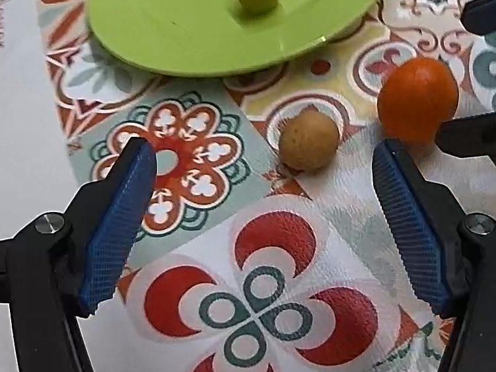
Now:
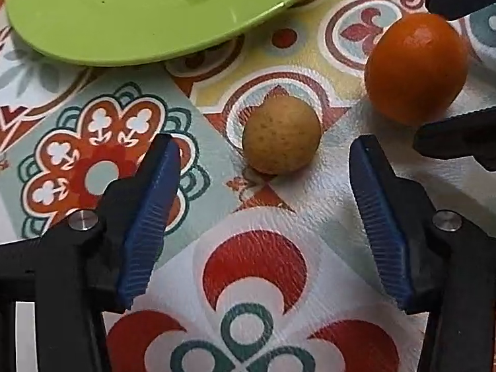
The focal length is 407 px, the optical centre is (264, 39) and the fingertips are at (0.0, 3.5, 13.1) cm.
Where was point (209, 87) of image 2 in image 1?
[257, 100]
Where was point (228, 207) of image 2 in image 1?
[262, 192]
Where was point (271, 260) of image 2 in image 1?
[290, 235]
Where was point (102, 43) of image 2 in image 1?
[172, 57]
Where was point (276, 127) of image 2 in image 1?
[306, 132]
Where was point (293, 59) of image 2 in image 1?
[325, 84]
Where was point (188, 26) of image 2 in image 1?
[244, 50]
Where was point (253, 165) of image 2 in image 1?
[285, 162]
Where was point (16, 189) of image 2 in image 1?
[87, 166]
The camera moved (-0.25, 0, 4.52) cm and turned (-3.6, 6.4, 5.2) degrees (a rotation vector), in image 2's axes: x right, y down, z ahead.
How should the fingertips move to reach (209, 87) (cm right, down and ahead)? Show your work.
In image 1: (257, 100)
Lens distortion: small
With the camera's turn undone = (257, 100) rotated by (3.6, -6.4, -5.2) degrees = (216, 77)
Shift in y = 77 - 87 = -10 px
Pixels from centre = 77 - 39 = 38 px
Depth = (focal length * move down - pixels from centre * move ahead) / shift = (407 * 0 - 38 * 4.52) / (-10) = (0 - 171.76) / (-10) = -171.76 / (-10) = 17.2 cm
Right of the camera = (x - centre x) * depth / focal length = (209 - 264) * 17.2 / 407 = -2.3 cm
Down from the camera = (y - centre y) * depth / focal length = (87 - 39) * 17.2 / 407 = 2.0 cm
From the fingertips = (right, down, depth) - fingertips = (-2.3, 2.0, 17.2) - (0.0, 3.5, 13.1) = (-2.3, -1.5, 4.1) cm
Would closing now pinch that exact spot? no
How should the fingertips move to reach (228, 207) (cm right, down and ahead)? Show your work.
In image 1: (262, 192)
Lens distortion: significant, but it mostly cancels in the depth
With the camera's turn undone = (262, 192) rotated by (3.6, -6.4, -5.2) degrees = (229, 166)
Shift in y = 166 - 207 = -41 px
Pixels from centre = 166 - 39 = 127 px
Depth = (focal length * move down - pixels from centre * move ahead) / shift = (407 * 0 - 127 * 4.52) / (-41) = (0 - 574.04) / (-41) = -574.04 / (-41) = 14.0 cm
Right of the camera: about -1.3 cm
Down from the camera: about 6.1 cm
From the fingertips = (right, down, depth) - fingertips = (-1.3, 6.1, 14.0) - (0.0, 3.5, 13.1) = (-1.3, 2.6, 0.9) cm
Would closing now pinch that exact spot? no
